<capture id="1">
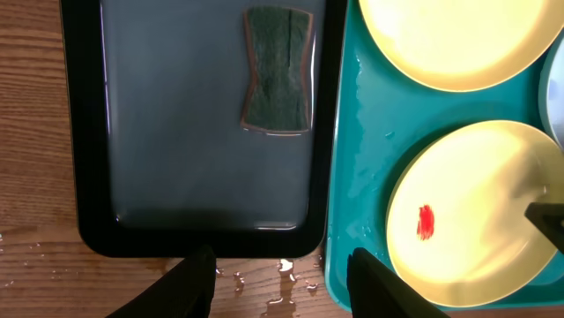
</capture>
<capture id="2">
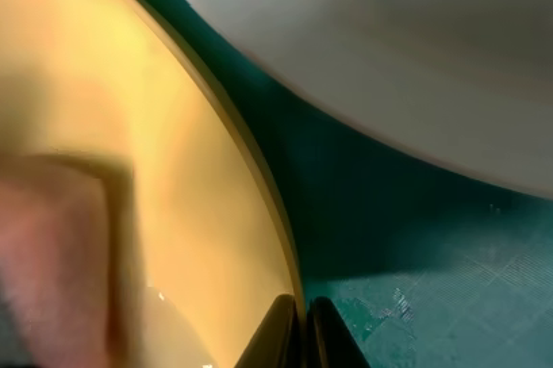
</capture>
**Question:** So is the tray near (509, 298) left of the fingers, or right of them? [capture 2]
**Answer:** Right

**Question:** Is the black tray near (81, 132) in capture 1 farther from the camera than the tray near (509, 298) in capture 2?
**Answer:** Yes

